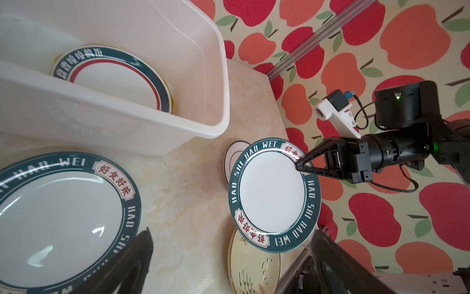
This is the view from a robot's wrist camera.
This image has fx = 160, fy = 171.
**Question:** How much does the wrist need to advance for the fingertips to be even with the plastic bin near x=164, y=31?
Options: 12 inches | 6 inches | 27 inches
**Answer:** 12 inches

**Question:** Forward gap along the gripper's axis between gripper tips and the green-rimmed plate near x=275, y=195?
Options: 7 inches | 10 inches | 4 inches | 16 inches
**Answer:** 7 inches

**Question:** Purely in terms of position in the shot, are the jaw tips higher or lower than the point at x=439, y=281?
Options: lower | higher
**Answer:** higher

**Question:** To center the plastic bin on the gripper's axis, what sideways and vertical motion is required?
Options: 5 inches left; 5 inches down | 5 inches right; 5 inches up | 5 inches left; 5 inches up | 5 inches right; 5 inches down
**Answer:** 5 inches left; 5 inches up

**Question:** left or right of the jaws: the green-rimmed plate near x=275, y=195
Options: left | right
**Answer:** right

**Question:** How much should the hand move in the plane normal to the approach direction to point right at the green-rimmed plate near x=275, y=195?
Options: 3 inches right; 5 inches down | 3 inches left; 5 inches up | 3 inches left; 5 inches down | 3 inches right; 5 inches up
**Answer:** 3 inches right; 5 inches down

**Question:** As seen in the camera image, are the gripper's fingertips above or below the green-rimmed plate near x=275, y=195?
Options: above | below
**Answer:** below

